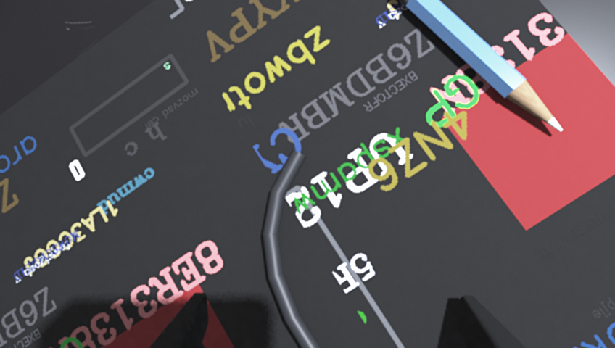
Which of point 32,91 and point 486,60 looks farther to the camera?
point 32,91

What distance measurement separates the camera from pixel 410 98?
176mm

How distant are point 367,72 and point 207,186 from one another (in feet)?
0.279

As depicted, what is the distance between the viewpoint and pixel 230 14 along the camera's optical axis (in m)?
0.195

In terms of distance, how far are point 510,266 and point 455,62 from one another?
8.4 cm

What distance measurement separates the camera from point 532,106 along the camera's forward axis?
0.522 ft

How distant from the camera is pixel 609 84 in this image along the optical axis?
163 mm

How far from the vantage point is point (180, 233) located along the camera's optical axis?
0.186m

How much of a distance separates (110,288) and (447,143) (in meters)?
0.159

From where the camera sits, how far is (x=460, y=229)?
166mm

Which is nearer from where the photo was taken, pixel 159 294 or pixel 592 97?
pixel 592 97

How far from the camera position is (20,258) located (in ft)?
0.652

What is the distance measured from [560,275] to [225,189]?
13.7cm

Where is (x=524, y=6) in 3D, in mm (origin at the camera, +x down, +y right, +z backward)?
(-68, 88, -172)

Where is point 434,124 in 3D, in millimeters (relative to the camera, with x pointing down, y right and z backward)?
(-20, 52, -173)

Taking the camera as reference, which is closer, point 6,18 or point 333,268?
point 333,268

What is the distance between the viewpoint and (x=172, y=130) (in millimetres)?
193
